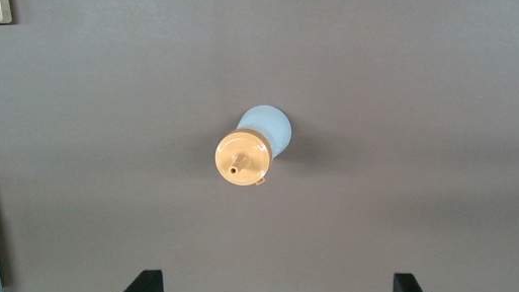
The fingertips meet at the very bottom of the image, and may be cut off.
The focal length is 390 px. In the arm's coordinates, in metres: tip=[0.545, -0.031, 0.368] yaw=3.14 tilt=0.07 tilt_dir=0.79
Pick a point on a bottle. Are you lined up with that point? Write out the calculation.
Bottle: at (251, 150)
Where the gripper would land: (309, 137)
Gap right in the image ≈ -0.050 m
Gap up in the image ≈ 0.014 m, ignoring height (the point only appears below the landing spot because of the viewpoint)
Image right, in the arm's axes = (cos(yaw), sin(yaw)) = (cos(3.14), sin(3.14)) = (-1.000, 0.002)
Image up, in the arm's axes = (-sin(yaw), cos(yaw)) = (-0.002, -1.000)
Move = gap right × image right + gap up × image up = -0.050 × (-1.000, 0.002) + 0.014 × (-0.002, -1.000) = (0.050, -0.014) m
Target = tip + move = (0.545, -0.031) + (0.050, -0.014) = (0.595, -0.045) m
Distance to move = √(0.050² + (-0.014)²) = 0.052 m
Lined up (within 0.02 m)? 0.052 ≥ 0.02, so no
